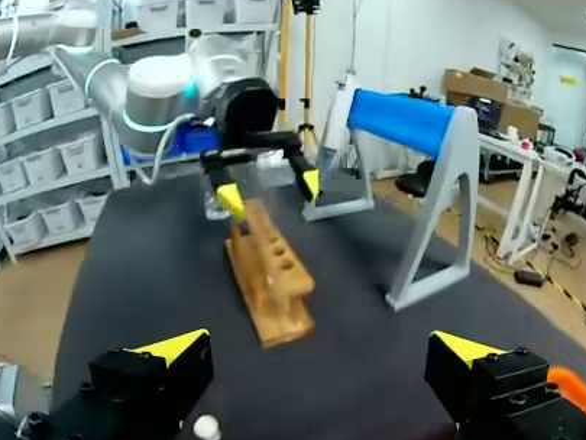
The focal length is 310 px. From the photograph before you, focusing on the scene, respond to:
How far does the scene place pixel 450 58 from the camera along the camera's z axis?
2851 mm

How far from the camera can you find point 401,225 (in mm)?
600

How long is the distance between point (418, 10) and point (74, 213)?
3669mm

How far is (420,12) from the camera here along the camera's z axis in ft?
8.137

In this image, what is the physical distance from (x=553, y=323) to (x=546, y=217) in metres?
2.090

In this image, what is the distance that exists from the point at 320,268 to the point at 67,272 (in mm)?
1971

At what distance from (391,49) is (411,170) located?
125.4 cm

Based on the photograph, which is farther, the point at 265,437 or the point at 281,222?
the point at 281,222

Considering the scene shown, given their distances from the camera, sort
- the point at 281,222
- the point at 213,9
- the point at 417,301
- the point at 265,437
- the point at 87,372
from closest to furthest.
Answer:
the point at 265,437, the point at 87,372, the point at 417,301, the point at 281,222, the point at 213,9

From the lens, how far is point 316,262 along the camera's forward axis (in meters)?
0.500

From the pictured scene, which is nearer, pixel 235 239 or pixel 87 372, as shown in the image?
pixel 87 372

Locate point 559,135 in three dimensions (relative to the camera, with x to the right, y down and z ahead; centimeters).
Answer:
(469.6, -158.3, 374.9)

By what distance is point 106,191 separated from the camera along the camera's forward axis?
1.972 meters

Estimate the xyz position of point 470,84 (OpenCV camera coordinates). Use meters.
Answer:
(1.908, -1.511, 2.695)

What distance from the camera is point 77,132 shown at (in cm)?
189.2

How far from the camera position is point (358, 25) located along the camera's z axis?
7.828ft

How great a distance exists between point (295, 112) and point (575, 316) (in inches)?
102.95

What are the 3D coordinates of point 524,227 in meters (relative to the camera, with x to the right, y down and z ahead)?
(1.442, 0.041, 1.514)

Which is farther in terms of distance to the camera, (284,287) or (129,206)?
(129,206)

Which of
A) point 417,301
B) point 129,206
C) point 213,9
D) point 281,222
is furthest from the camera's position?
point 213,9

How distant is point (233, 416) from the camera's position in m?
0.264

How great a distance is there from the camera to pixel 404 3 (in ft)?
7.856

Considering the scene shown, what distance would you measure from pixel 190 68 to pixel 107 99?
18.9cm
